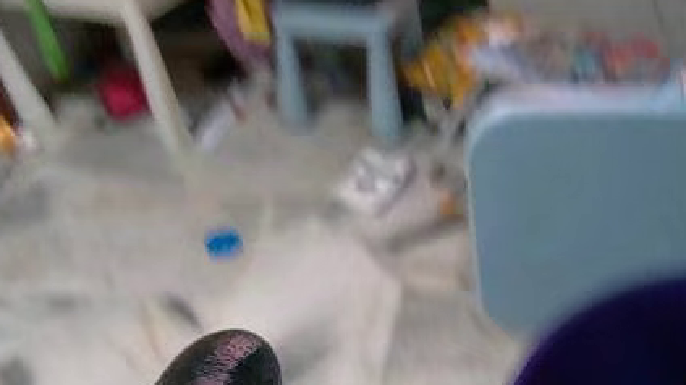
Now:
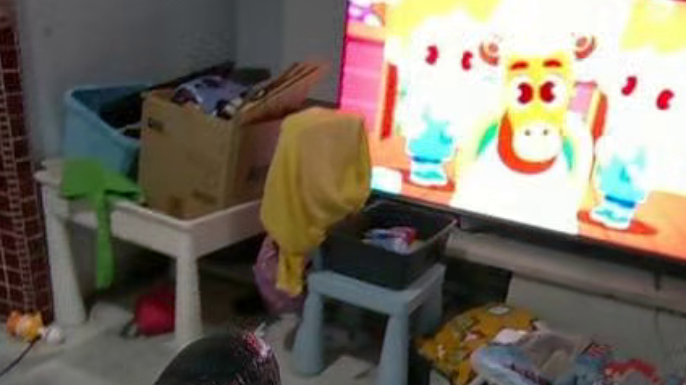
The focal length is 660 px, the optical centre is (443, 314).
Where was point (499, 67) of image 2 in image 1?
out of view
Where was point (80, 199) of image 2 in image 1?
out of view
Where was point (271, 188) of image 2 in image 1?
out of view
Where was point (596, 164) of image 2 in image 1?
out of view
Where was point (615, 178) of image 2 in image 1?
out of view
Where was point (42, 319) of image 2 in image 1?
[12, 129]
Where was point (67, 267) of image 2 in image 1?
[14, 64]
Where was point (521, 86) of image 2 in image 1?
out of view
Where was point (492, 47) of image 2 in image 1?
out of view
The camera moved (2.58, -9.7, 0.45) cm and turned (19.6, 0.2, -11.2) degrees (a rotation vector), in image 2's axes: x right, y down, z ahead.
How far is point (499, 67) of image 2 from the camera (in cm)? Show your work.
Match in image 1: out of view, so can't triangulate
Depth by eye ~ 169.8 cm
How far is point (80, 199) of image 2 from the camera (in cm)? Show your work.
Match in image 1: out of view, so can't triangulate
Depth by eye ~ 144.8 cm
